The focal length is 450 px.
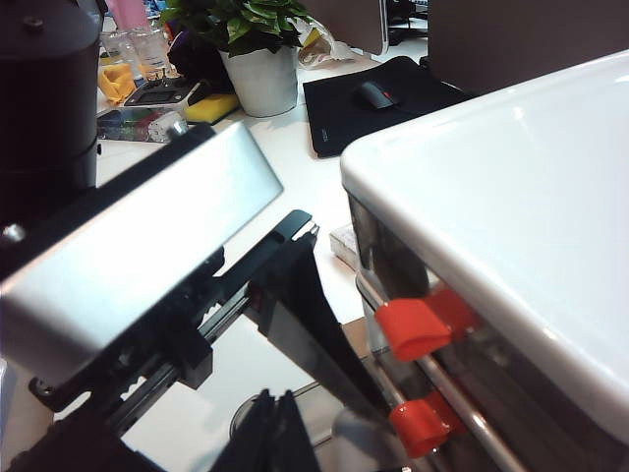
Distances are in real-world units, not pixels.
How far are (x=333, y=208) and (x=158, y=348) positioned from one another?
447 millimetres

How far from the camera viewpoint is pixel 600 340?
0.080 meters

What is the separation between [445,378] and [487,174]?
0.203 ft

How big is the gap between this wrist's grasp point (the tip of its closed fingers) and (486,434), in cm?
6.1

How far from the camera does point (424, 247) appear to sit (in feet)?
0.374

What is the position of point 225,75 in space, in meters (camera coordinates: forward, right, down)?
(1.044, -0.220, -0.371)

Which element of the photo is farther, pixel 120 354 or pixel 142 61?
pixel 142 61

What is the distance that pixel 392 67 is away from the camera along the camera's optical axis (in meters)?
1.001

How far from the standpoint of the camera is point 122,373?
170mm

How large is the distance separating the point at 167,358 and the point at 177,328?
0.013 metres

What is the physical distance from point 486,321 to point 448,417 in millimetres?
56

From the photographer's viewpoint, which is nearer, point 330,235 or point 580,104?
point 580,104

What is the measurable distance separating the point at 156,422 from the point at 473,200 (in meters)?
0.351

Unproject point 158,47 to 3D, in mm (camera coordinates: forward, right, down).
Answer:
(1277, -458, -531)

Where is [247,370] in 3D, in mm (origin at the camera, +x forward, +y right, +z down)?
(405, -66, 123)

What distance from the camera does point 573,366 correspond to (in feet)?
0.258

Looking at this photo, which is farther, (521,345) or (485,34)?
(485,34)

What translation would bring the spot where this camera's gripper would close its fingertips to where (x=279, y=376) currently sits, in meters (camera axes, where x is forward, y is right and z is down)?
(0.298, -0.027, 0.087)

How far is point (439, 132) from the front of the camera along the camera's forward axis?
6.25 inches

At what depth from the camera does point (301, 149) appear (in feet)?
2.572

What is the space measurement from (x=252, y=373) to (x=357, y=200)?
29.7 cm

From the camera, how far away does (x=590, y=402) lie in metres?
0.077

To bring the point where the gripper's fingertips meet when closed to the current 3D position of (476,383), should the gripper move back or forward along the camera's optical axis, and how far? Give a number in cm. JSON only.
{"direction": "forward", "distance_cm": 2.7}

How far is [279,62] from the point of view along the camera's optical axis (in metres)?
0.885

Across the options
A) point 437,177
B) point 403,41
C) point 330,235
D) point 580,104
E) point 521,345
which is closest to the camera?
point 521,345

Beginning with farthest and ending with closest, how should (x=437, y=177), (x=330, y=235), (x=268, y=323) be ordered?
(x=330, y=235) → (x=268, y=323) → (x=437, y=177)

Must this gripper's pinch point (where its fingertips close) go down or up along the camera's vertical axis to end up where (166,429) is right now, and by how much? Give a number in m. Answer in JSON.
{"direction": "down", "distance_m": 0.122}
